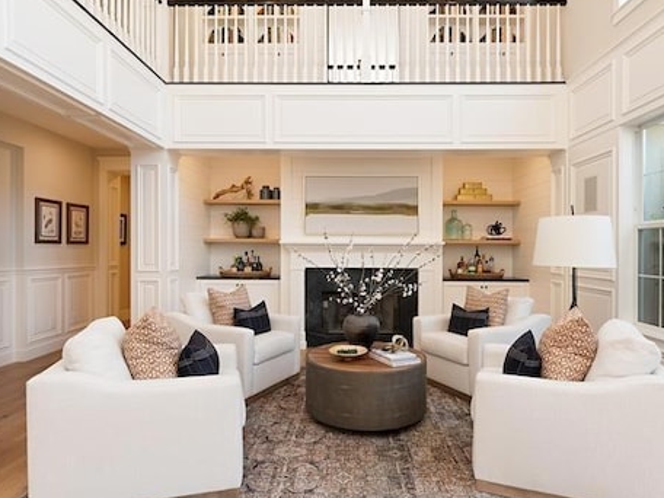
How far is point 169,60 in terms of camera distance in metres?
5.05

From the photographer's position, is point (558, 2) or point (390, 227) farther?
point (390, 227)

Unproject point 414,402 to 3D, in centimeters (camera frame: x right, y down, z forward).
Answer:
(53, 98, 298)

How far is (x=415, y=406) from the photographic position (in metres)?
2.99

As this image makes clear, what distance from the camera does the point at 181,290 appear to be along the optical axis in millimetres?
5339

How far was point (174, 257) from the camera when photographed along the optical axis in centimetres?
517

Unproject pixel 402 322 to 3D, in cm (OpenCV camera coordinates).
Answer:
(86, 89, 563)

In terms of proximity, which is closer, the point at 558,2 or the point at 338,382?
the point at 338,382

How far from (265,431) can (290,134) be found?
2954mm

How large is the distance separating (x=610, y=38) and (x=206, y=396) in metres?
4.00

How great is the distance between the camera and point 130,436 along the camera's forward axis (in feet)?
6.79

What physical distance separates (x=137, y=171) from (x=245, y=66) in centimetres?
155

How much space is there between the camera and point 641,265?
352 centimetres

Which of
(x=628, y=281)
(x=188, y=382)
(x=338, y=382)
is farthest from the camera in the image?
(x=628, y=281)

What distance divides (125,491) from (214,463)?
1.24 feet

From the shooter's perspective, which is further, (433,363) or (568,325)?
(433,363)

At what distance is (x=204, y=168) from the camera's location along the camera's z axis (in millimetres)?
6165

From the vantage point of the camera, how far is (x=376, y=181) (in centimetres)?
568

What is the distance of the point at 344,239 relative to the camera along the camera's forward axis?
221 inches

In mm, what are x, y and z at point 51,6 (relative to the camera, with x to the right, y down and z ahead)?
(-1723, -1498, 3060)

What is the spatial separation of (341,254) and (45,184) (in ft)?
11.0

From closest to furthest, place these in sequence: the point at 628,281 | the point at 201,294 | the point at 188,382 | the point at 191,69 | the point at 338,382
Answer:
the point at 188,382
the point at 338,382
the point at 628,281
the point at 201,294
the point at 191,69

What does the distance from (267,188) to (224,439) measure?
13.8 ft
